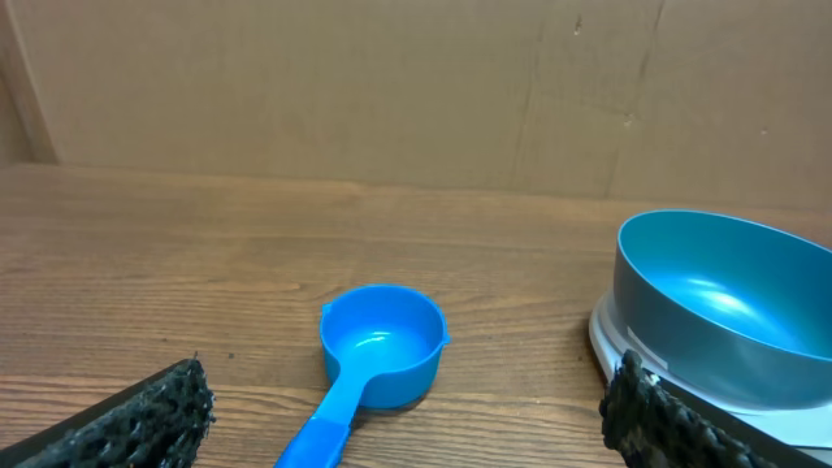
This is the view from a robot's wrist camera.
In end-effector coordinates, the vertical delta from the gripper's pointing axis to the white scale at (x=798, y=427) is 15.8 centimetres down.
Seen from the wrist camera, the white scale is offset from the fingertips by 24.6 centimetres right.
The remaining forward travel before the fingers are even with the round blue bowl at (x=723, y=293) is 22.1 centimetres.
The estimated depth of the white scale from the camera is 27.0 centimetres.
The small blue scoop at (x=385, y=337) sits 24.3 centimetres from the gripper's fingertips.
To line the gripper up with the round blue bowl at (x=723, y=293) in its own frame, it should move 25.5 centimetres right and 12.5 centimetres down.
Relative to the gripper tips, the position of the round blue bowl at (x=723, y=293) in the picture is higher.
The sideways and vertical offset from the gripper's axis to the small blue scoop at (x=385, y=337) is 2.5 centimetres left and 14.7 centimetres down.
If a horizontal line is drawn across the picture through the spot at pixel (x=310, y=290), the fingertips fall below it.
